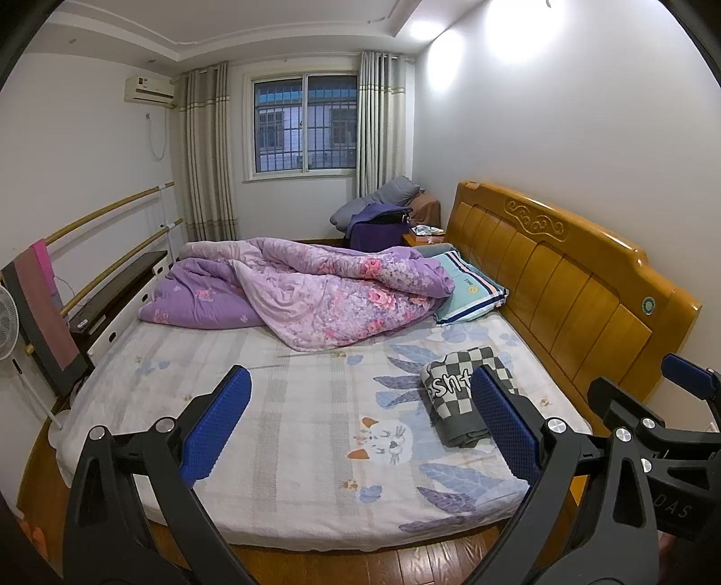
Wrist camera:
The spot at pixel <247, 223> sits 325.0 centimeters from the camera.
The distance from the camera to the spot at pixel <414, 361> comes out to 104.6 centimeters.
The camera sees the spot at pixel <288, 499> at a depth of 55.3 centimeters.
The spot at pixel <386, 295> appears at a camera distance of 119.7 centimeters.
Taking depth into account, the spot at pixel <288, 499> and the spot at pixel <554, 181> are 159.5 centimeters apart.
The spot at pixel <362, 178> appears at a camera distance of 310.2 centimeters.
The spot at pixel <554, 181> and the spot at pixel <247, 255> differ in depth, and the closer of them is the spot at pixel <554, 181>.
